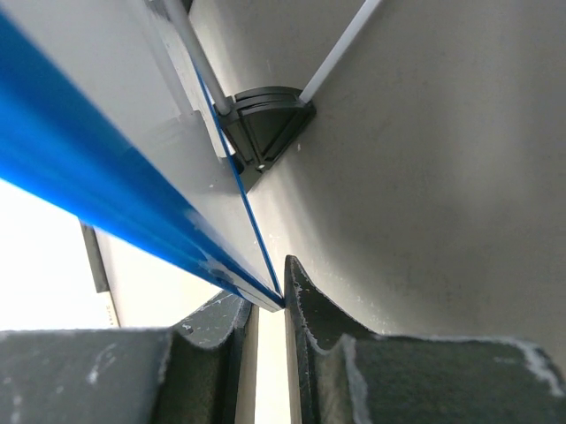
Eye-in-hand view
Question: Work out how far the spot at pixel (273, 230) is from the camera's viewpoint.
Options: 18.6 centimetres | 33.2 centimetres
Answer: 18.6 centimetres

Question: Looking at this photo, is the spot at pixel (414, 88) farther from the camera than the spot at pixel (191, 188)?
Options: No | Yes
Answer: Yes

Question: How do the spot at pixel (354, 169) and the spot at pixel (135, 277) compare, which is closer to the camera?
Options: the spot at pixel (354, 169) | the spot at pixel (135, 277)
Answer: the spot at pixel (354, 169)

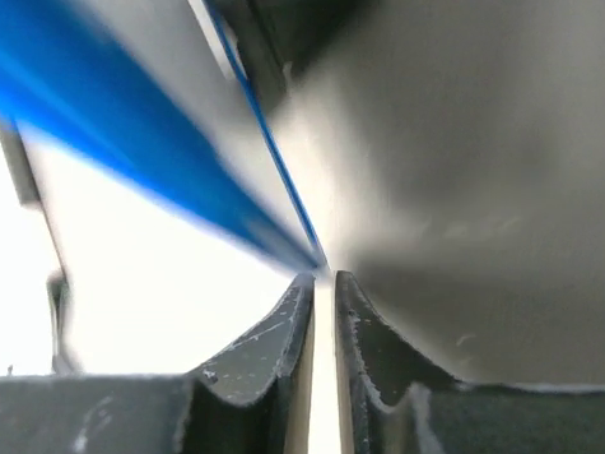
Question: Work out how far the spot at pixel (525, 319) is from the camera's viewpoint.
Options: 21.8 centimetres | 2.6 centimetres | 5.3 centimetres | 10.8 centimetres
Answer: 10.8 centimetres

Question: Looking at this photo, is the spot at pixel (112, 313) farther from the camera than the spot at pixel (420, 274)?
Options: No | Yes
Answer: Yes

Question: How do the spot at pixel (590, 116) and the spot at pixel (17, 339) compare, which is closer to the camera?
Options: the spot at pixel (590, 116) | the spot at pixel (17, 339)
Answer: the spot at pixel (590, 116)

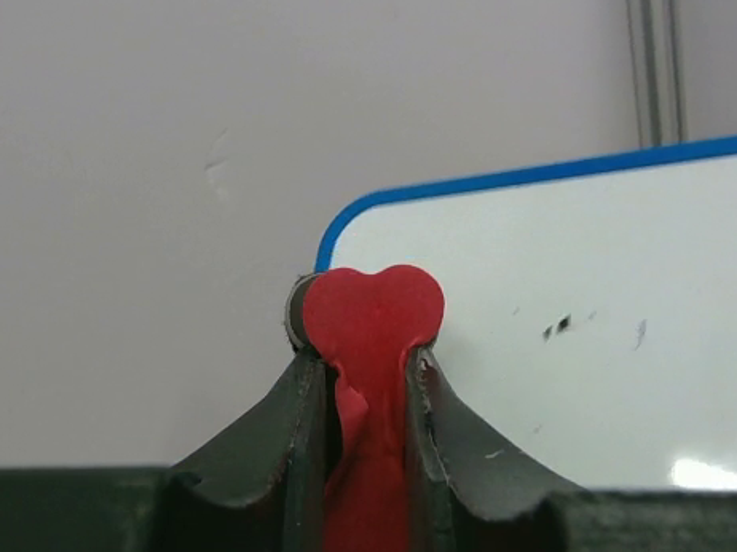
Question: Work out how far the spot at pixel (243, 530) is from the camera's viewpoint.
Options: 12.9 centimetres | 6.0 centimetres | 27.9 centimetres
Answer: 6.0 centimetres

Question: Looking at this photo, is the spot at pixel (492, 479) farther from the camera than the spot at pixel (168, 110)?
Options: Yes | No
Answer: No

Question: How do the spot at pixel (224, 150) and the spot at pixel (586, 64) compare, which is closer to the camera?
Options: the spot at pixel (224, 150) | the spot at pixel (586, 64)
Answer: the spot at pixel (224, 150)

